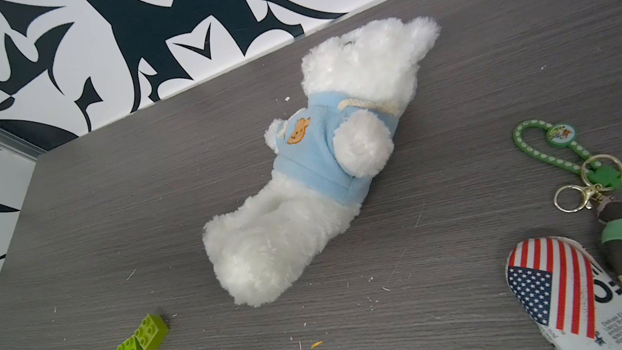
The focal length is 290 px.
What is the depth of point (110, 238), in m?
0.533
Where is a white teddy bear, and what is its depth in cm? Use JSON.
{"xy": [268, 261], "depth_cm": 22.0}
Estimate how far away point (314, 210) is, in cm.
26.6
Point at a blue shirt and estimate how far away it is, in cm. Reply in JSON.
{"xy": [306, 161], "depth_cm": 28.1}
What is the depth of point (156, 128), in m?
0.593
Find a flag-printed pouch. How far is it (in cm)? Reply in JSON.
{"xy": [562, 285], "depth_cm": 21.9}
